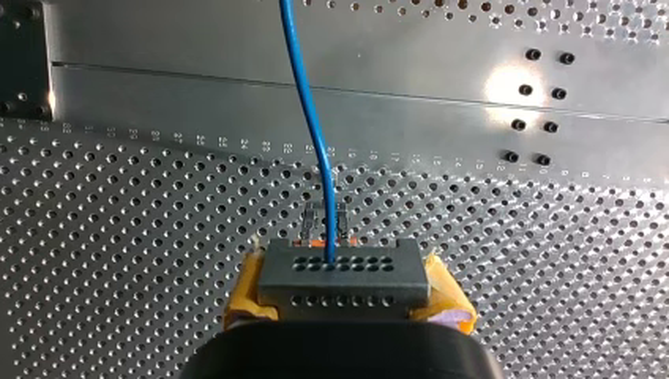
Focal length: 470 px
[request] what depth is the point at (360, 179) at
[reply] 44.7 cm or so.
[request] How far does the point at (519, 56) lie from the point of view of this shot?
[reply] Somewhere near 41.5 cm.
[request] The point at (474, 179) — depth?
[reply] I'd say 44.9 cm.
[request] Tell me the distance from the viewpoint to the point at (500, 296).
[reply] That's 48.7 cm.
[request] What distance is the point at (93, 236) from the camera at?
[reply] About 46.3 cm.
[request] What distance is the point at (232, 264) from the camera at?
[reply] Roughly 47.2 cm from the viewpoint.
[request] I'd like the distance from the camera to the point at (21, 322).
[reply] 49.2 cm or so.
[request] The point at (21, 322) from the point at (474, 179), distance?
[reply] It comes to 48.0 cm.
